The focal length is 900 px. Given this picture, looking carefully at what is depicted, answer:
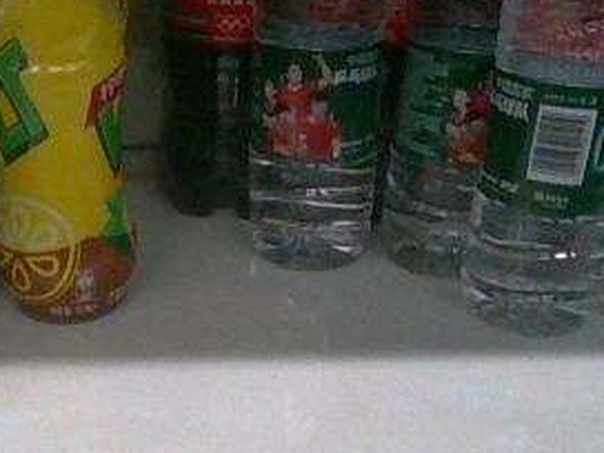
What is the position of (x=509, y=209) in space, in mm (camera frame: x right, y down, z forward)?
(88, -6, 400)

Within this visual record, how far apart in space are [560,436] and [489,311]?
0.274ft

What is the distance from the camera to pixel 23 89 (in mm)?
354

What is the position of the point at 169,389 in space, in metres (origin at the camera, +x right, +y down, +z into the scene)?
(-0.055, 0.068, 0.365)

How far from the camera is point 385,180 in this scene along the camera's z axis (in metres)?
0.488

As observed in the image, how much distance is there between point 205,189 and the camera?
51.8cm

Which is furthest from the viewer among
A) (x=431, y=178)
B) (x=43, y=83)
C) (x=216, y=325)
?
(x=431, y=178)

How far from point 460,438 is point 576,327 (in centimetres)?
10.7

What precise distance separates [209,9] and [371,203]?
0.130 metres

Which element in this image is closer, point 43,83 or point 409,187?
point 43,83

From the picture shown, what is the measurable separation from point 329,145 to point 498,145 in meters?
0.083

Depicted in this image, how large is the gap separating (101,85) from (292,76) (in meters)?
0.100

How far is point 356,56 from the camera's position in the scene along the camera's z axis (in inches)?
16.99

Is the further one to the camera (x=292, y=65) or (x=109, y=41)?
(x=292, y=65)

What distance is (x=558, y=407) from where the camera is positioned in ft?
1.221

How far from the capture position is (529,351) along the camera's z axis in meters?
0.410

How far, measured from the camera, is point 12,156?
372 millimetres

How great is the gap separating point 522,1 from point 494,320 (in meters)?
0.140

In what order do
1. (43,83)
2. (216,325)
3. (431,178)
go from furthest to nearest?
(431,178) → (216,325) → (43,83)

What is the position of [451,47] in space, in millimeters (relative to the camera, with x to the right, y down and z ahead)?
(67, -80, 432)

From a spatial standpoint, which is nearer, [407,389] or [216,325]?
[407,389]

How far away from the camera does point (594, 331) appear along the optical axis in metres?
0.429

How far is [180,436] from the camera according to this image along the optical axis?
338 millimetres
